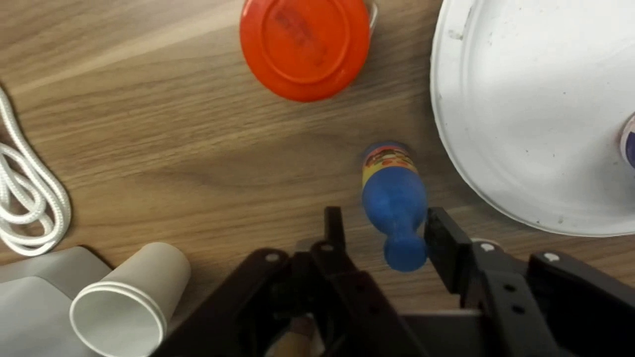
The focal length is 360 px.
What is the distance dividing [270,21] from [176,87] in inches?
5.69

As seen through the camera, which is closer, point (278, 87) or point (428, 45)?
point (278, 87)

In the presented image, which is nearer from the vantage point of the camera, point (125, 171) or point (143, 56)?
point (143, 56)

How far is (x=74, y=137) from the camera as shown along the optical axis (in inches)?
10.15

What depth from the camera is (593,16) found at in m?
0.199

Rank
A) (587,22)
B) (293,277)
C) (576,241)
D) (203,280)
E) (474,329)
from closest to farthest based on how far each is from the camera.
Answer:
(474,329) < (293,277) < (587,22) < (576,241) < (203,280)

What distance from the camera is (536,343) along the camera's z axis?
0.075 meters

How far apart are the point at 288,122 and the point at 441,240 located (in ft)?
0.430

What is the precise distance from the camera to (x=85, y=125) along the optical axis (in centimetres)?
25.4

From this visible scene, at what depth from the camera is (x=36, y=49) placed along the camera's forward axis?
0.236 meters

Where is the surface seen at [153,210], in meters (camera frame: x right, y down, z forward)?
(-0.125, 0.023, 0.276)

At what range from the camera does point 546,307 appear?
0.116 metres

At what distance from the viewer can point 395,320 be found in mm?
84

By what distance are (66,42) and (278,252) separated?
217 millimetres

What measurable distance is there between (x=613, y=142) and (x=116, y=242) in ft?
1.164

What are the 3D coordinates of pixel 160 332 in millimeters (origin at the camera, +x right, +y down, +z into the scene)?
(-103, 99, 237)

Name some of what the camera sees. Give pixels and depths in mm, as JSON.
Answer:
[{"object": "blue bottle", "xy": [395, 198], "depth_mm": 164}]

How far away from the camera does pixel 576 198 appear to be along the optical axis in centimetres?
22.9
